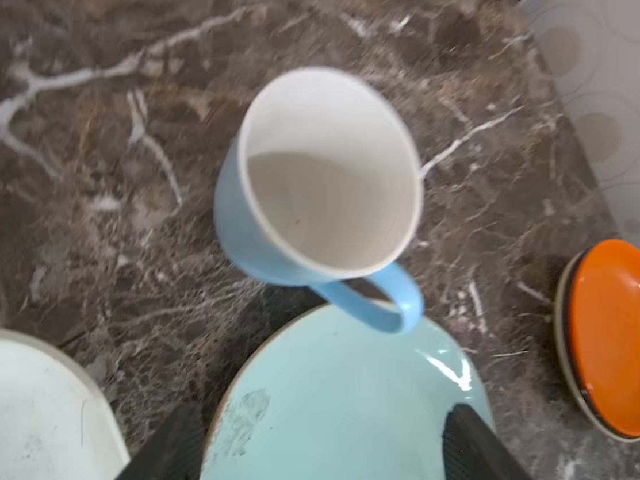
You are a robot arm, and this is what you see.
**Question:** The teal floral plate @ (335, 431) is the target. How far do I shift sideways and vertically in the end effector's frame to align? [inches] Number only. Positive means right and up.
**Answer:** [0.4, -4.9]

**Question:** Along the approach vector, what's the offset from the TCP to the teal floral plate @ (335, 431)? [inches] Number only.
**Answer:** 3.4

